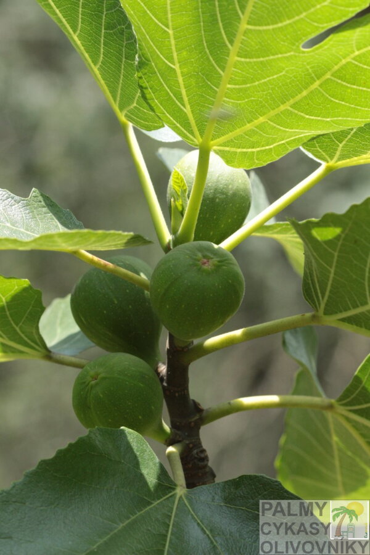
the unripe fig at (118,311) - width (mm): 39
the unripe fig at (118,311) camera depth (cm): 43
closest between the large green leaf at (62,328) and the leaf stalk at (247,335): leaf stalk
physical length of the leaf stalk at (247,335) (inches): 2
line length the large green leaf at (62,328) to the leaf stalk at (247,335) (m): 0.20
